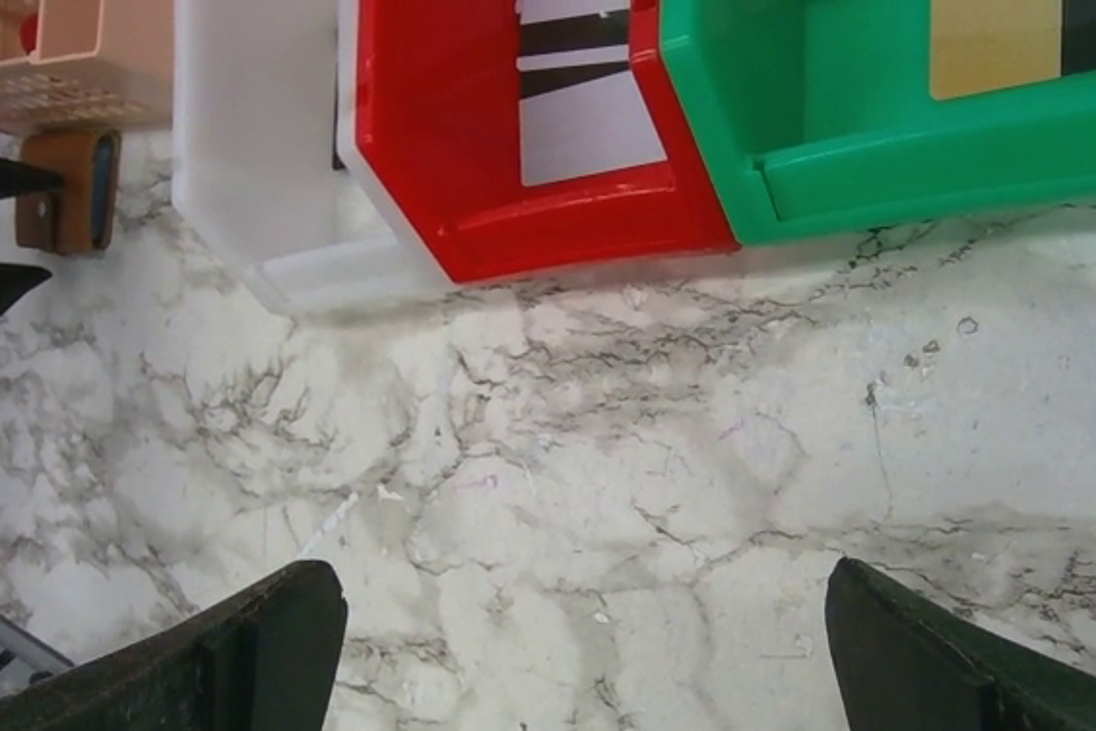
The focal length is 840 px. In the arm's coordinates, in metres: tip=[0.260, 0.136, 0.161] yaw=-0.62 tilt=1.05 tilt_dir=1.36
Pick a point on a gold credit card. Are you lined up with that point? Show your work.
Gold credit card: at (1007, 43)
Going straight down, the gripper lands at: (857, 545)
Offset right in the picture ≈ 0.051 m
Offset up in the picture ≈ 0.144 m
Picture right, in the arm's axes = (cos(yaw), sin(yaw)) = (cos(-0.62), sin(-0.62)) = (0.814, -0.581)
Picture up, in the arm's axes = (-sin(yaw), cos(yaw)) = (0.581, 0.814)
Move = offset right × picture right + offset up × picture up = 0.051 × (0.814, -0.581) + 0.144 × (0.581, 0.814) = (0.125, 0.088) m
Goal = tip + move = (0.260, 0.136) + (0.125, 0.088) = (0.385, 0.224) m
Distance to move = √(0.125² + 0.088²) = 0.153 m
Lined up (within 0.02 m)? 0.153 ≥ 0.02, so no
